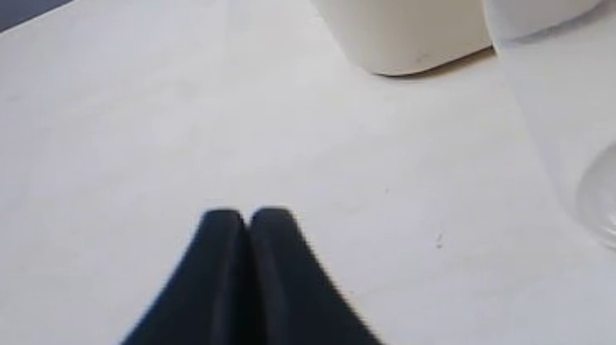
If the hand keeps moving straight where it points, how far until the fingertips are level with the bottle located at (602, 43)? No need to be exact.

Around 6 in forward.

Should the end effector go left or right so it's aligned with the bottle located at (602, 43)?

Right, as far as I can tell.

